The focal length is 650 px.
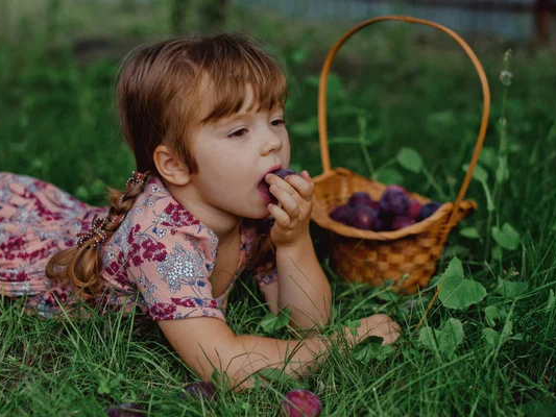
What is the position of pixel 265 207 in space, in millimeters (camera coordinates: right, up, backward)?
(-35, 1, -1827)

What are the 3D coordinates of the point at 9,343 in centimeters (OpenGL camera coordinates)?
(-75, -38, -181)

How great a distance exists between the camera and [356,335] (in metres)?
1.74

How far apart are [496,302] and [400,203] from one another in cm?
55

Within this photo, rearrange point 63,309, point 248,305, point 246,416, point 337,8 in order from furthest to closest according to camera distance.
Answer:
point 337,8, point 248,305, point 63,309, point 246,416

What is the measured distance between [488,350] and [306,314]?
537 millimetres

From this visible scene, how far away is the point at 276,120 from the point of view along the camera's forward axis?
6.10 ft

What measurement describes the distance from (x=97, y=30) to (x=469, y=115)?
451 cm

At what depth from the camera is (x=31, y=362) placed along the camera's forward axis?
179cm

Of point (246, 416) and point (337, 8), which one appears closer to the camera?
point (246, 416)

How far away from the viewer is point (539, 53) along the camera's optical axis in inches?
204

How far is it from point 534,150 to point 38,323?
6.39ft

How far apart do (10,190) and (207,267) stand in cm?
97

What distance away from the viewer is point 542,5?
7.28 meters

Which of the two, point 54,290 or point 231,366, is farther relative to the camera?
point 54,290

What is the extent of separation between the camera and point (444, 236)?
2138 mm

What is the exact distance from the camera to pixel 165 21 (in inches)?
266

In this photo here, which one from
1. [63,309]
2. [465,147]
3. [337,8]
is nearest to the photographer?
[63,309]

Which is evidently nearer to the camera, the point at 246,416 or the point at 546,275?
the point at 246,416

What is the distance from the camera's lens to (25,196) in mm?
2417

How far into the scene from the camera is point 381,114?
386 centimetres

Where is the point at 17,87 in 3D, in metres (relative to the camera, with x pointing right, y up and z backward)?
(-1.89, 0.88, -4.69)

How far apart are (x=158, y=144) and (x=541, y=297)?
115cm
